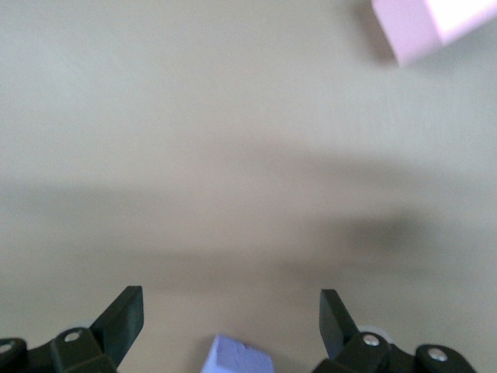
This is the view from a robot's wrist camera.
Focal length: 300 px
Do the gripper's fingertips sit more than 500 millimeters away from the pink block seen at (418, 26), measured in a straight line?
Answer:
No.
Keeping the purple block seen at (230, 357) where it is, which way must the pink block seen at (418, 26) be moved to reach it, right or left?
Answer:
Left.
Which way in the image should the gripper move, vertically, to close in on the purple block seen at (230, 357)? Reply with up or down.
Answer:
Down.
